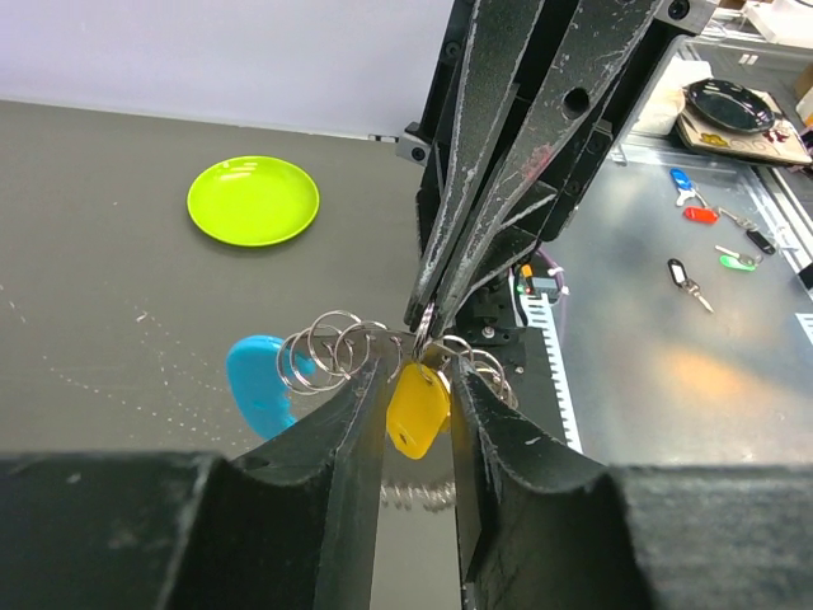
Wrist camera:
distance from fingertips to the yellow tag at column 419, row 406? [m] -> 0.026 meters
